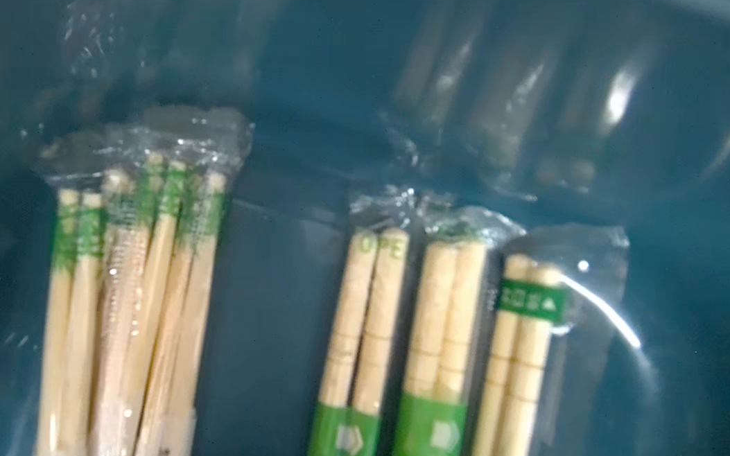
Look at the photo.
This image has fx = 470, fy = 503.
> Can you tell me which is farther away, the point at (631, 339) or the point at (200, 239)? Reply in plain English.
The more distant is the point at (631, 339).
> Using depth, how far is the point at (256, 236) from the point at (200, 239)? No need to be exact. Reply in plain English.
Close to 14 millimeters.
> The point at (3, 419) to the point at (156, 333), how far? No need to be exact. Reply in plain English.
Somewhere around 40 millimeters.
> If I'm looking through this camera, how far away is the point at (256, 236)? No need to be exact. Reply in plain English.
Depth: 96 millimeters.
